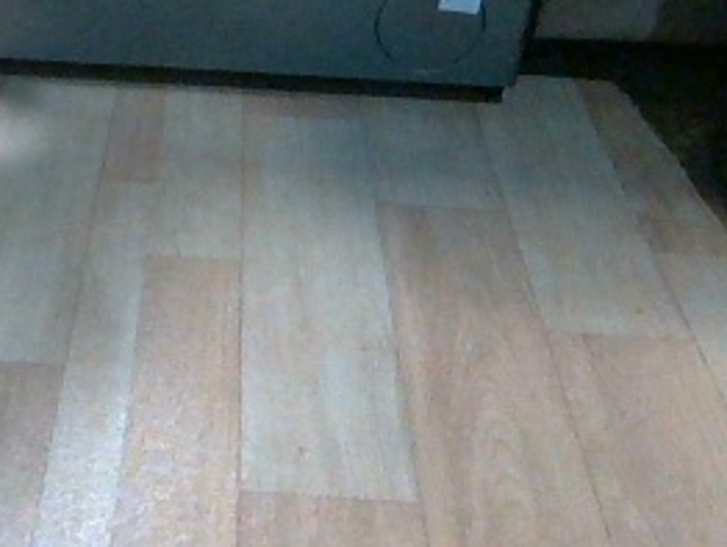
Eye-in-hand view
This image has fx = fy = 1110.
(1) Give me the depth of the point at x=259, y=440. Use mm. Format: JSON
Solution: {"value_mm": 848}
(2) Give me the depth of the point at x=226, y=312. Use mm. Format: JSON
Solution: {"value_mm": 952}
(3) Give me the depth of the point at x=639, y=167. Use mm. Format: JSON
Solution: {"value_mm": 1239}
